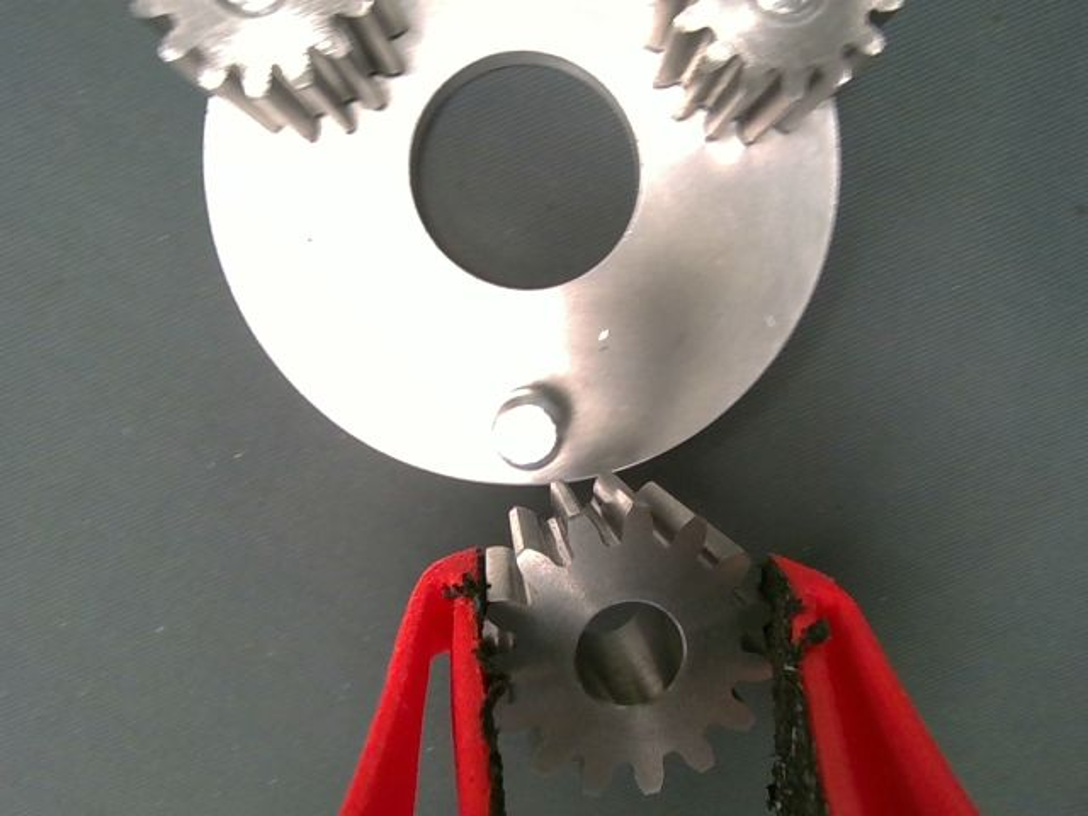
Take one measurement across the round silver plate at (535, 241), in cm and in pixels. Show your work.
Actual size ≈ 13.3 cm
Opposite edges: (216, 241), (828, 241)
Size in the image = 828 - 216 = 612 px
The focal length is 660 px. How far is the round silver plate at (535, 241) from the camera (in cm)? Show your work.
Distance = focal length * actual size / size in the image = 660 * 13.3 / 612 = 14.3 cm
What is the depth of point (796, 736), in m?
0.075
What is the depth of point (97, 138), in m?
0.144
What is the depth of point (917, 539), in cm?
16.0
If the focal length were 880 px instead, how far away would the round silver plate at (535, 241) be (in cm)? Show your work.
Distance = focal length * actual size / size in the image = 880 * 13.3 / 612 = 19.1 cm
